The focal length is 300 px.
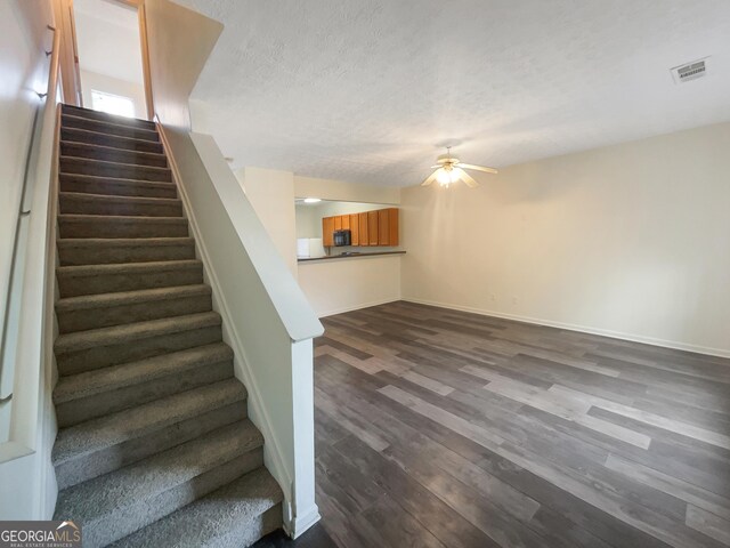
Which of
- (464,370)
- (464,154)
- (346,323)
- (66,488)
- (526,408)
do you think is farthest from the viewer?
(346,323)

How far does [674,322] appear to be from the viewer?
3.44 meters

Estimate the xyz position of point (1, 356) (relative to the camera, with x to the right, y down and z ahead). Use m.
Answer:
(-1.08, 0.25, 0.89)

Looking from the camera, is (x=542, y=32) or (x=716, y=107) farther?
(x=716, y=107)

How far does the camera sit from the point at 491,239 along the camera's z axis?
4.95m

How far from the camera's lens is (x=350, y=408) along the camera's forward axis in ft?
7.85

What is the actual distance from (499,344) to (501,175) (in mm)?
2666

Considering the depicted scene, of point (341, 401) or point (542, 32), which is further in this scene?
point (341, 401)

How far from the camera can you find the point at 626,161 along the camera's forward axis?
362 centimetres

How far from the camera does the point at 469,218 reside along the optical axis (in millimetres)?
5199

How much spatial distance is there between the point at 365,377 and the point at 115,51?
7138 millimetres

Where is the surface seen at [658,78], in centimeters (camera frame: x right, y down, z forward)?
(212, -141, 217)

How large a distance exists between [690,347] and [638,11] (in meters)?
3.60

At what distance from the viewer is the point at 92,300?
5.60ft

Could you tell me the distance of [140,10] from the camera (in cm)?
443

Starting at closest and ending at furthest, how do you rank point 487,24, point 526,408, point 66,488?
point 66,488, point 487,24, point 526,408

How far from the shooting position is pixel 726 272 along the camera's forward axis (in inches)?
123

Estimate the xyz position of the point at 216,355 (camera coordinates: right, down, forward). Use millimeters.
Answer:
(-864, 473, 1745)

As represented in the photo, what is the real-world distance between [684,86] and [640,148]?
1.45 metres

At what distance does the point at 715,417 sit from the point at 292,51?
12.7ft

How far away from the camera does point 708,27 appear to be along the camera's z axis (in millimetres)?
1666

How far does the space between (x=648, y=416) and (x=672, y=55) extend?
8.05ft

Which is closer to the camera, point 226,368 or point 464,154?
point 226,368
